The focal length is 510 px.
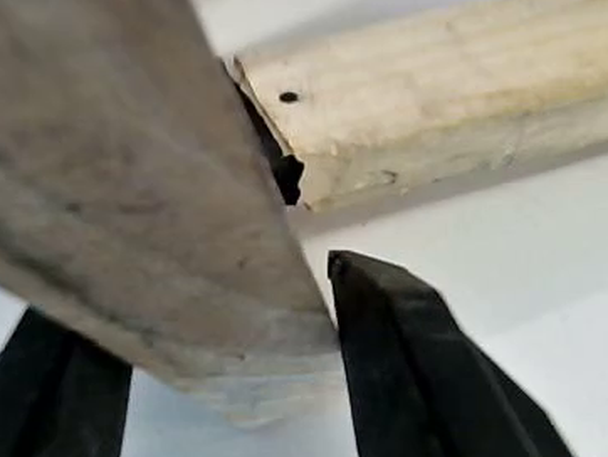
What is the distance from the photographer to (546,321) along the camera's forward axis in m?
0.12

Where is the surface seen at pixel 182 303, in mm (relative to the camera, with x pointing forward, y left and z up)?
(69, 17, -10)

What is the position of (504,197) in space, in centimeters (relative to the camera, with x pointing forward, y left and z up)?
(13.4, -5.0, 0.8)

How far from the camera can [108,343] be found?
2.68 inches

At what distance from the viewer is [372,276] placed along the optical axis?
77mm

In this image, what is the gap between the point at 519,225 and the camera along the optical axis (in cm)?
13.0

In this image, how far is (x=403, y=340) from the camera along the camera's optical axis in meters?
0.07

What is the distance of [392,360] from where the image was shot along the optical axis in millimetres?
71

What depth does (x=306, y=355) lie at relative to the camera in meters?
0.09

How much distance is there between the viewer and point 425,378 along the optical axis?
2.54 inches

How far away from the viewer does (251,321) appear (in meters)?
0.08

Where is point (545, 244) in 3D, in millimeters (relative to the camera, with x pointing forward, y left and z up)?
(129, -57, -4)
